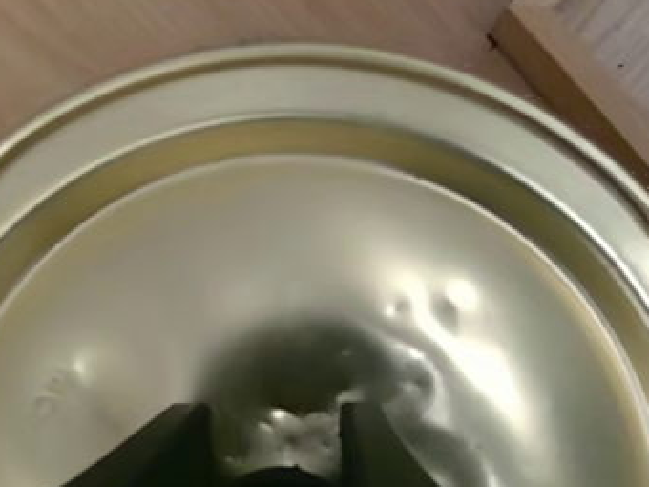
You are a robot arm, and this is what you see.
### Camera distance of pixel (451, 220) in centimetres? Digits only.
13.8

### distance from camera to pixel (268, 279) in centimetres? Digits only.
14.1

### Which is at a greater distance from the camera, pixel (63, 52) or pixel (56, 392)?
pixel (63, 52)

